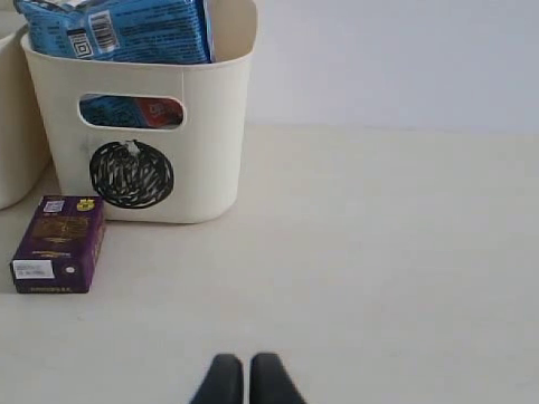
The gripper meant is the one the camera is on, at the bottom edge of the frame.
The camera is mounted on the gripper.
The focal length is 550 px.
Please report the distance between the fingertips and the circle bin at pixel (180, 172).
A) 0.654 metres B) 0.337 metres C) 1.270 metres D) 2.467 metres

B

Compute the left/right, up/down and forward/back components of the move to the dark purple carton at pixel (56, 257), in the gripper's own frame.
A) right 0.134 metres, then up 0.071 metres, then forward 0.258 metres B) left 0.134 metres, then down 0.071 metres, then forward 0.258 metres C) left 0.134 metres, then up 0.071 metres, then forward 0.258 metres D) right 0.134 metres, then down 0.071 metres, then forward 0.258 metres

B

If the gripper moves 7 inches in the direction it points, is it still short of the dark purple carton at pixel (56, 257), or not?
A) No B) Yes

B

